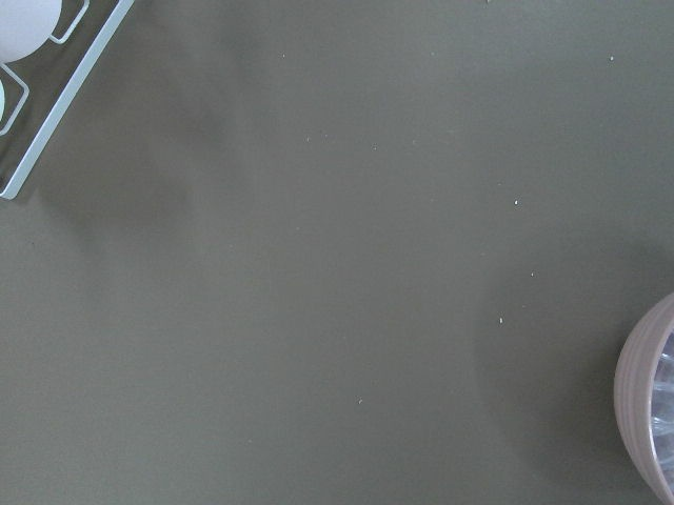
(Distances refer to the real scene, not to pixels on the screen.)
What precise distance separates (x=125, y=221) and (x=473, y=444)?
0.33m

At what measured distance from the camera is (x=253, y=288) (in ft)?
1.27

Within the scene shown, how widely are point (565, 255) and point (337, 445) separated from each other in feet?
0.78

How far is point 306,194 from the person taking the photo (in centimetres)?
39.5

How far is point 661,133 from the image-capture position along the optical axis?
0.41m

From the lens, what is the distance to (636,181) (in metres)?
0.41

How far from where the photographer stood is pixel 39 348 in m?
0.37

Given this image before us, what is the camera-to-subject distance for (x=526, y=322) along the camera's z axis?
0.39 metres

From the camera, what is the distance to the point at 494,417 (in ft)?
1.27

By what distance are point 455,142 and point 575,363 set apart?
0.20 meters

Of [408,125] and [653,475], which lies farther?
[408,125]

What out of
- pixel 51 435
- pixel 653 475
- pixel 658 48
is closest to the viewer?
pixel 653 475

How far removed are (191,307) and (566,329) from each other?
30.0 cm

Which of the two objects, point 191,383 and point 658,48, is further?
point 658,48

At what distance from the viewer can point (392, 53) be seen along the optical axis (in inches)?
16.11

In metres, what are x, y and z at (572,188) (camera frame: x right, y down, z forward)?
(0.195, -0.055, 0.406)

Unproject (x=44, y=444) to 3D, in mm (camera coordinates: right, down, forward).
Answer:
(-221, 143, 368)

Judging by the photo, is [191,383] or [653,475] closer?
[653,475]

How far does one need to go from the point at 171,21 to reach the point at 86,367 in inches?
11.25

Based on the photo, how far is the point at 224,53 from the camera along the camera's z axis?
15.83 inches

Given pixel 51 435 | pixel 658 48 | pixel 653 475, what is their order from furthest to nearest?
1. pixel 658 48
2. pixel 51 435
3. pixel 653 475

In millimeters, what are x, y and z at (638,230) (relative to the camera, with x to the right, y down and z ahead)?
(250, -20, 406)

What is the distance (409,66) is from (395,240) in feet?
0.48
